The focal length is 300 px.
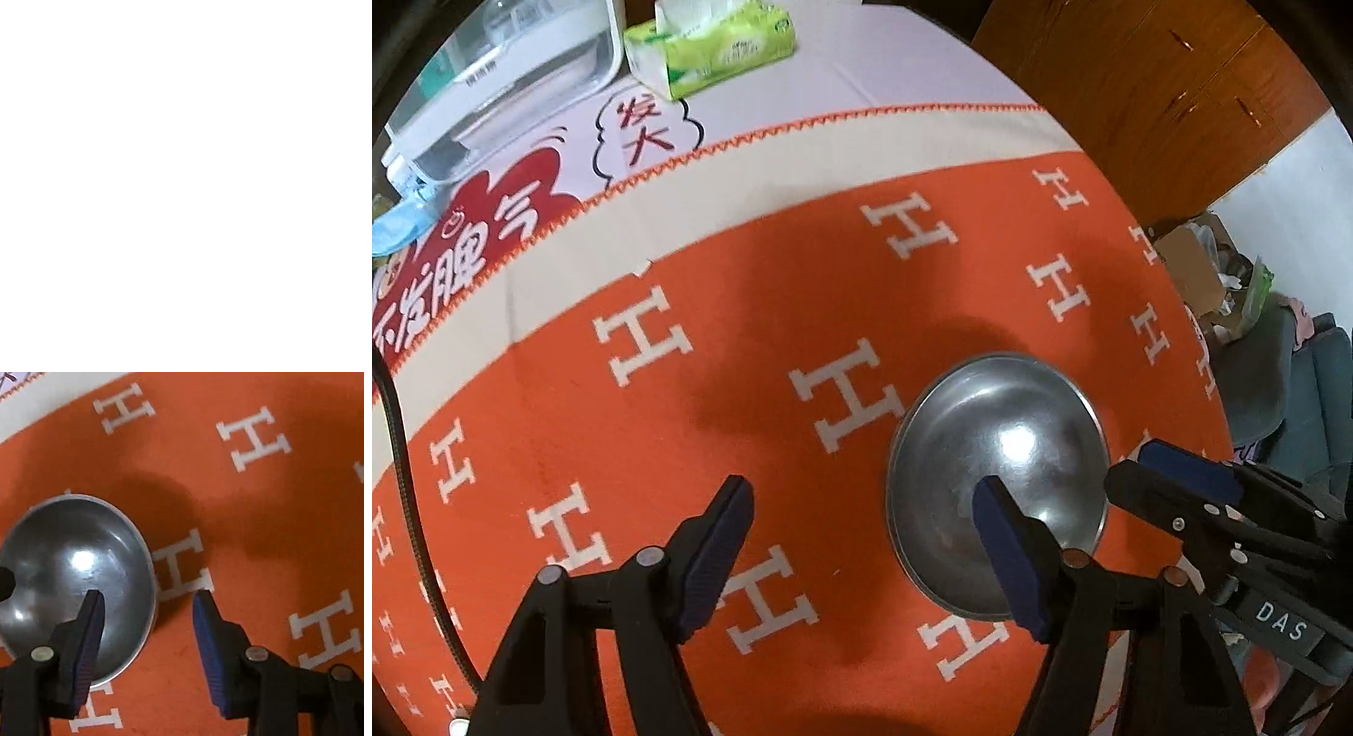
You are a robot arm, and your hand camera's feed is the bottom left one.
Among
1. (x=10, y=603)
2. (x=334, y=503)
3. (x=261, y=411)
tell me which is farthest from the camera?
(x=261, y=411)

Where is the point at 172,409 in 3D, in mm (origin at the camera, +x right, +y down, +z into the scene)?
(-6, -119, 223)

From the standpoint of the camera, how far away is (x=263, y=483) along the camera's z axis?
19.9 centimetres

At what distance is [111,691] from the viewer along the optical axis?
0.634ft

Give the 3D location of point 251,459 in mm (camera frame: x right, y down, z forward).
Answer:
(52, -68, 203)

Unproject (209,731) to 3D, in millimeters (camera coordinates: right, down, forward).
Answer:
(22, 123, 177)

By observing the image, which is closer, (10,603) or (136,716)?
(10,603)

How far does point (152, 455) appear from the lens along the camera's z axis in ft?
0.718

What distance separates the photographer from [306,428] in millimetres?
198

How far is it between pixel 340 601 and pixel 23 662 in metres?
0.183

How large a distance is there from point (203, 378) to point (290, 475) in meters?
0.116

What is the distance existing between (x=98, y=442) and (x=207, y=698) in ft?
0.716

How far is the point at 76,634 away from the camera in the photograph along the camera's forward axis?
8.7cm

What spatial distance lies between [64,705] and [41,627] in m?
0.116

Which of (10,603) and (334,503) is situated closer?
(10,603)

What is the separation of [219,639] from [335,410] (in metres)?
0.208

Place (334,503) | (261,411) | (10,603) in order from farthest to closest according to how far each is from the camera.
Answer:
(261,411), (334,503), (10,603)

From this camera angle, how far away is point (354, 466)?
7.35 inches

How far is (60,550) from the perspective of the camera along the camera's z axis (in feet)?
0.546

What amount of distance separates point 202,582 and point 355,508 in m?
0.122

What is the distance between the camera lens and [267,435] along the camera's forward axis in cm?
20.4

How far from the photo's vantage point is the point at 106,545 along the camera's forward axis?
0.162m
